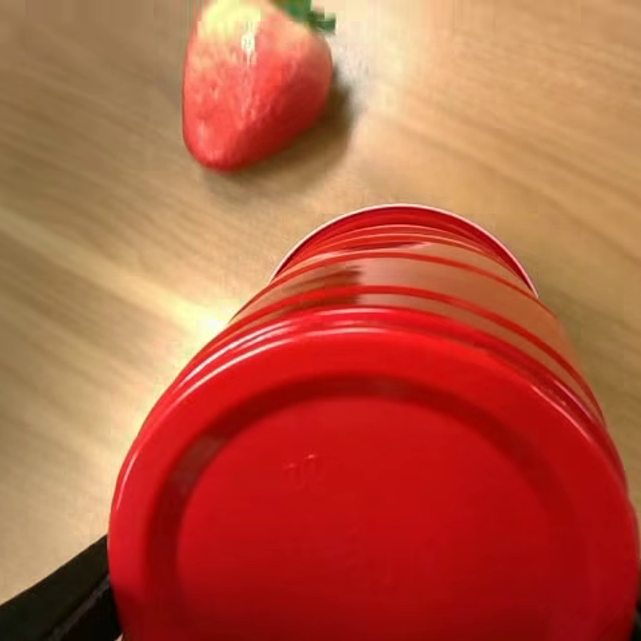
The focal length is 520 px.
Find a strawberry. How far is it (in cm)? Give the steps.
Location: (254, 80)
Opposite edges: (183, 85), (331, 85)
Apparent size = 331 - 183 = 148 px
Actual size ≈ 6.2 cm
Distance from the camera = focal length × actual size / apparent size = 520 × 6.2 / 148 = 21.8 cm
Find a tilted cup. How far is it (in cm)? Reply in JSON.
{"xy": [381, 496], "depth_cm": 5.9}
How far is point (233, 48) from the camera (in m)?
0.201
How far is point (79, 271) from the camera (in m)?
0.253
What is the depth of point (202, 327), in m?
0.243
